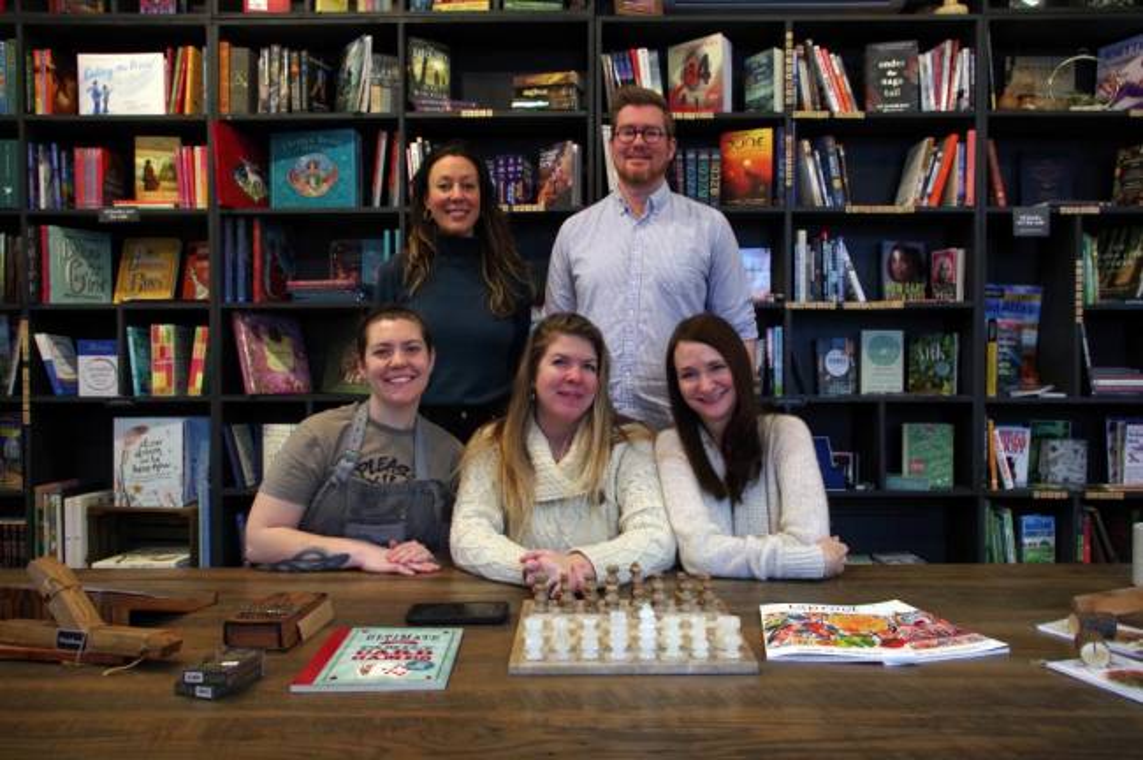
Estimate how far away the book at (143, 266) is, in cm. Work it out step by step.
Opposite edges: (117, 270), (179, 270)
Physical span ≈ 24.1 cm
Span in the image = 179 - 117 = 62 px
Focal length ≈ 890 px
Distance from the camera = focal length · physical span / span in the image = 890 · 24.1 / 62 = 346.0 cm
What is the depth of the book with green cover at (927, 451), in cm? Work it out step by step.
Opposite edges: (930, 422), (930, 487)
Physical span ≈ 24.3 cm
Span in the image = 487 - 422 = 65 px
Distance from the camera = focal length · physical span / span in the image = 890 · 24.3 / 65 = 332.7 cm
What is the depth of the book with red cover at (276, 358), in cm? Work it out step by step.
Opposite edges: (271, 314), (271, 394)
Physical span ≈ 30.1 cm
Span in the image = 394 - 314 = 80 px
Distance from the camera = focal length · physical span / span in the image = 890 · 30.1 / 80 = 334.9 cm
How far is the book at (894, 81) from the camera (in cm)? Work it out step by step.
Opposite edges: (892, 41), (892, 112)
Physical span ≈ 25.8 cm
Span in the image = 112 - 41 = 71 px
Distance from the camera = focal length · physical span / span in the image = 890 · 25.8 / 71 = 323.4 cm
